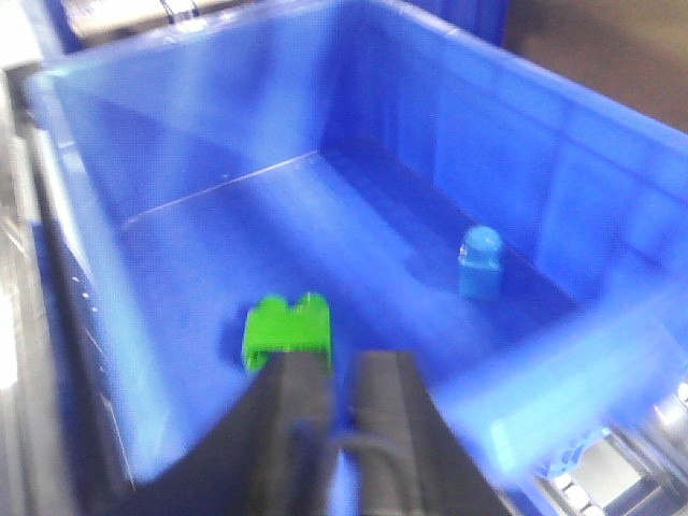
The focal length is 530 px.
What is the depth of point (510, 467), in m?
0.198
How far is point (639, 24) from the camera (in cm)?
50.3
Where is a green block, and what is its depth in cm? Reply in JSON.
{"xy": [288, 329], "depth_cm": 39.7}
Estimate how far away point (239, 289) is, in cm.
46.6
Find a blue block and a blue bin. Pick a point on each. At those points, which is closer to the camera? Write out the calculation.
Blue block: at (479, 261), depth ≈ 41.5 cm
Blue bin: at (602, 140), depth ≈ 34.6 cm
Comparison: 34.6 < 41.5
Answer: blue bin
